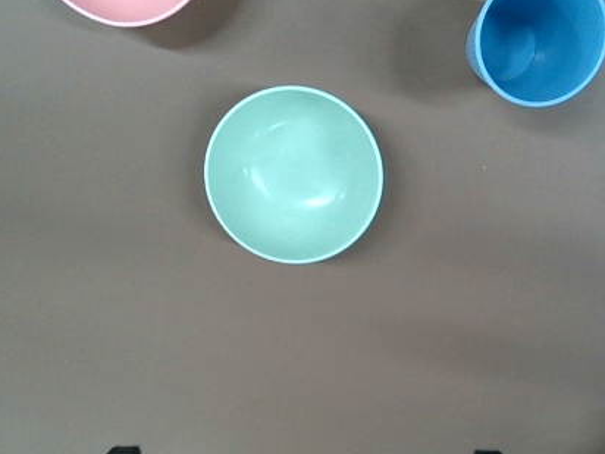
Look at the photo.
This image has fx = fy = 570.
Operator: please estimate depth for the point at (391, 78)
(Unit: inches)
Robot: 18.1
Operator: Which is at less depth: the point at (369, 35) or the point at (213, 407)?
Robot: point at (369, 35)
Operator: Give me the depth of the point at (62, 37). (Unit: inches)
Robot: 18.7
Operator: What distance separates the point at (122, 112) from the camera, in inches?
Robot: 19.2
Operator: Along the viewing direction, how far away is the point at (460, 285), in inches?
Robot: 19.6
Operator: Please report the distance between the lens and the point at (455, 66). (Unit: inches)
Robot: 17.8
